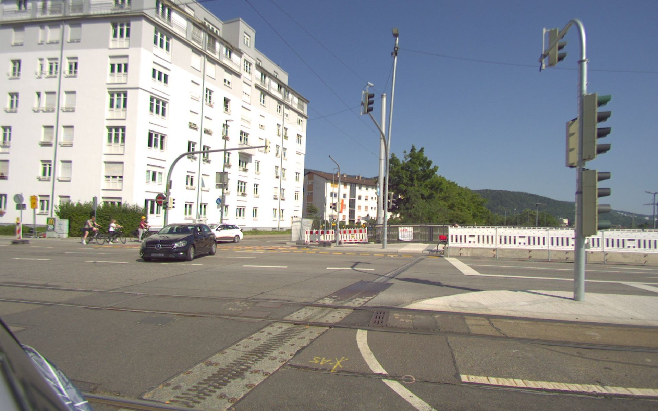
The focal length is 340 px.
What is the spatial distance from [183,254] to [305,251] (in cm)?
856

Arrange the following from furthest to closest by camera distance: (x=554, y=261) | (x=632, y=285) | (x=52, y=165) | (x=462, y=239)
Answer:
(x=52, y=165), (x=462, y=239), (x=554, y=261), (x=632, y=285)

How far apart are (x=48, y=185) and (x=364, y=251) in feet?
88.1

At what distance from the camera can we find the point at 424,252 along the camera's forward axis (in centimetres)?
1918

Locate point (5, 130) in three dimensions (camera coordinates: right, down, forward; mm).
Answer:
(-27261, -6187, 29323)

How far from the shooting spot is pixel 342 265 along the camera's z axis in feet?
43.5

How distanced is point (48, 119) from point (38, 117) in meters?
0.97

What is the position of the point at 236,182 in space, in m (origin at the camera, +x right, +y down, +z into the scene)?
(-9.82, -2.41, 38.59)

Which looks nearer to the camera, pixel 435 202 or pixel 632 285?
pixel 632 285

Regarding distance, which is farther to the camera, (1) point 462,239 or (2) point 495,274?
(1) point 462,239

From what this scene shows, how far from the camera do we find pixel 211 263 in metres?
12.9

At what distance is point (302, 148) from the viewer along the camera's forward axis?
5271 cm

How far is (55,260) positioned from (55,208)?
1919 centimetres

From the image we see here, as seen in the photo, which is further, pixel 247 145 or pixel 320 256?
pixel 247 145

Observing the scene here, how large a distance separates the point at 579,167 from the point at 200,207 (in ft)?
106

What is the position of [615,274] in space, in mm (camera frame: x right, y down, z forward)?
(10233, 2410, 11994)

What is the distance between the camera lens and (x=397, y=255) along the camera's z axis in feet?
62.1

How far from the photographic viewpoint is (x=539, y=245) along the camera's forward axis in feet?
51.5

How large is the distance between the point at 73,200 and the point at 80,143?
4562mm

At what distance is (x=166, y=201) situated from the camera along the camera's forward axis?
81.0 feet

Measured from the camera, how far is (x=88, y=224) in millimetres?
21588

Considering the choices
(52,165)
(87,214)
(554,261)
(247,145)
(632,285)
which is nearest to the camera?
(632,285)

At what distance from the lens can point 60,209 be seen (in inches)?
1027
